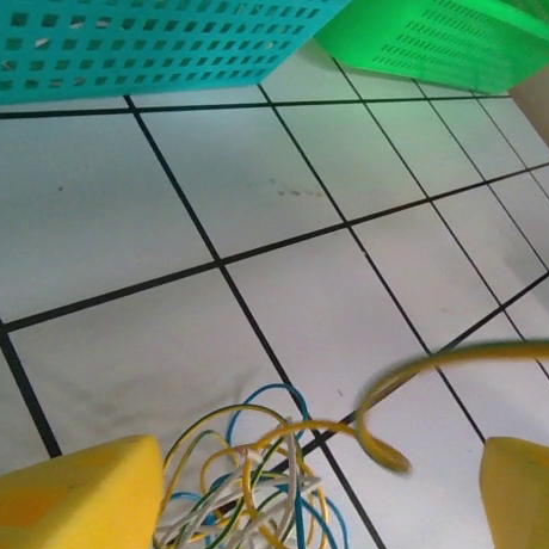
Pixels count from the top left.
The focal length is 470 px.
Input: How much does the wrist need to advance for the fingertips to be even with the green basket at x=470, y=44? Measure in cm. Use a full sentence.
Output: Ignoring sideways offset, the green basket at x=470, y=44 is ahead of the fingertips along the approach axis by 37 cm.
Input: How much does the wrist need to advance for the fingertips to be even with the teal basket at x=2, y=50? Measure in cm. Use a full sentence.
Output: Ignoring sideways offset, the teal basket at x=2, y=50 is ahead of the fingertips along the approach axis by 13 cm.
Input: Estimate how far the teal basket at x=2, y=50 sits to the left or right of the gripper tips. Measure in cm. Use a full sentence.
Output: The lateral move that lines the hand up with the teal basket at x=2, y=50 is 12 cm to the left.
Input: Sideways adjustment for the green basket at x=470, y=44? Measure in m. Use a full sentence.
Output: The lateral offset of the green basket at x=470, y=44 from the gripper fingertips is 0.13 m to the right.
